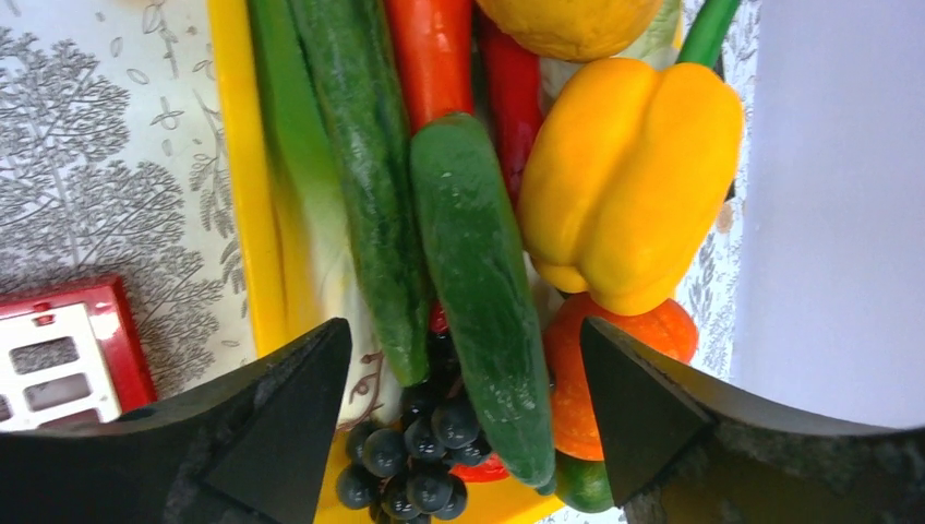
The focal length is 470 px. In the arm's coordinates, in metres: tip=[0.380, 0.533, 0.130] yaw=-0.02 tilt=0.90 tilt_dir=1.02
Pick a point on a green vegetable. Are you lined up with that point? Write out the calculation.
Green vegetable: at (473, 250)
Going straight down, the gripper lands at: (464, 325)
Error right in the image ≈ 0.002 m
Error up in the image ≈ 0.024 m
Image right, in the arm's axes = (cos(yaw), sin(yaw)) = (cos(-0.02), sin(-0.02)) = (1.000, -0.020)
Image up, in the arm's axes = (-sin(yaw), cos(yaw)) = (0.020, 1.000)
Move = error right × image right + error up × image up = 0.002 × (1.000, -0.020) + 0.024 × (0.020, 1.000) = (0.002, 0.024) m
Target = tip + move = (0.380, 0.533) + (0.002, 0.024) = (0.382, 0.557) m
Distance to move = √(0.002² + 0.024²) = 0.024 m
Lined up (within 0.02 m)? 0.024 ≥ 0.02, so no
